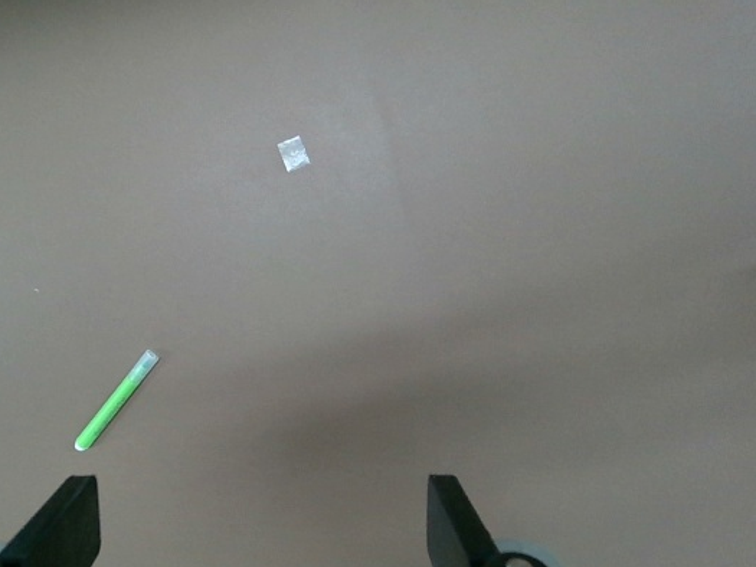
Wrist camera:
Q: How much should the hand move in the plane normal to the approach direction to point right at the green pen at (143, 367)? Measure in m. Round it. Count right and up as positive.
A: [-0.15, -0.07]
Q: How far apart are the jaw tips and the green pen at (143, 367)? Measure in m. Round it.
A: 0.44
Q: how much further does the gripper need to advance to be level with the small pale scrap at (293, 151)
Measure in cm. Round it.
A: 40
